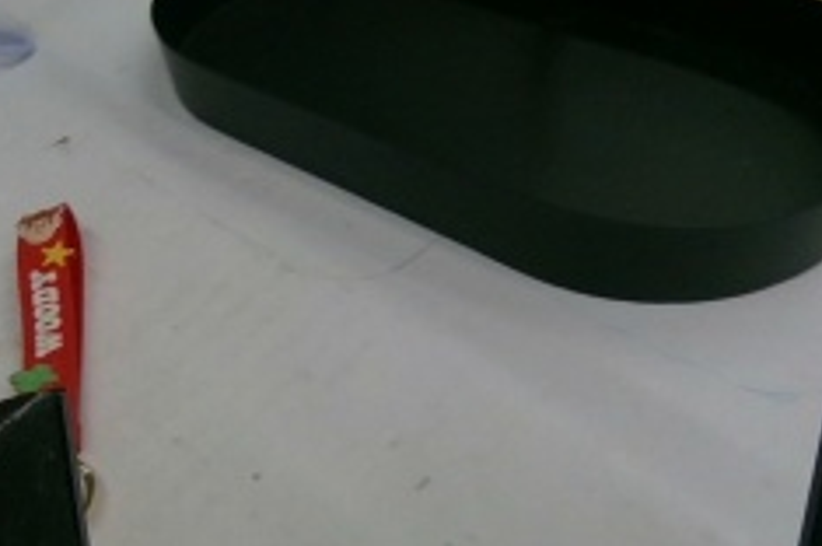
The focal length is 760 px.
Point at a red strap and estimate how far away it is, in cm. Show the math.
Position in the image: (50, 306)
Edge pixels: (22, 323), (82, 323)
Size in pixels = 82 - 22 = 60 px
True size ~ 1.8 cm
Distance = focal length * true size / size in pixels = 760 * 1.8 / 60 = 22.8 cm
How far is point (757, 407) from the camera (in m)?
0.201
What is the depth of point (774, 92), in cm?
28.2
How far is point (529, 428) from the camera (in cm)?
20.5
